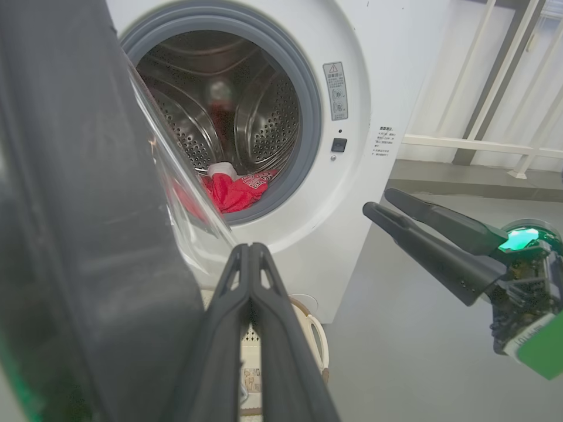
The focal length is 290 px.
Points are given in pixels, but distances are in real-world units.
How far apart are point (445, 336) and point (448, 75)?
3.692 feet

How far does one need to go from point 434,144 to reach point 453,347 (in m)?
0.952

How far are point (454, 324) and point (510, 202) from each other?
0.979 m

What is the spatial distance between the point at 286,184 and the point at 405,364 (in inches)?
19.45

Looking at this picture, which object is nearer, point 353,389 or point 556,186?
point 353,389

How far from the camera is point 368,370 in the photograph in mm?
635

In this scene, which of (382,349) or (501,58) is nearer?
(382,349)

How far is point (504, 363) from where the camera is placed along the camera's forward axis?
683 millimetres

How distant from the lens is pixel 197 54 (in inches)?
24.32

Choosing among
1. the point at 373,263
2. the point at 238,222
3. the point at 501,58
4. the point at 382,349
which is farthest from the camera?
the point at 501,58

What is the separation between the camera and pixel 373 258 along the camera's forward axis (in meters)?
0.945

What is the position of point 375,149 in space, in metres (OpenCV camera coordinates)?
(0.142, -0.094, 0.453)

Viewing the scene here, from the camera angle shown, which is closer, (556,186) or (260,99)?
(260,99)

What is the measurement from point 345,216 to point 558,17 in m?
1.476

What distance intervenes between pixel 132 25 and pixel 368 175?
0.396 meters

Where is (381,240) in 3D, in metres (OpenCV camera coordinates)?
(0.338, 0.099, 1.018)

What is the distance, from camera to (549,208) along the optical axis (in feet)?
4.654

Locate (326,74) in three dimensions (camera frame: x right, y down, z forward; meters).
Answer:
(0.062, -0.188, 0.394)

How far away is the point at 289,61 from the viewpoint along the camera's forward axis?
1.227ft

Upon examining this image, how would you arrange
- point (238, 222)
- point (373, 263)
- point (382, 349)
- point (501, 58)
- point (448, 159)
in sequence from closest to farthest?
point (238, 222), point (382, 349), point (373, 263), point (501, 58), point (448, 159)

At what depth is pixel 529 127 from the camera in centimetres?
148.7

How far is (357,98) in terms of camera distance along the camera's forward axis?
16.55 inches

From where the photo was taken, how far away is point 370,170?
0.474 m
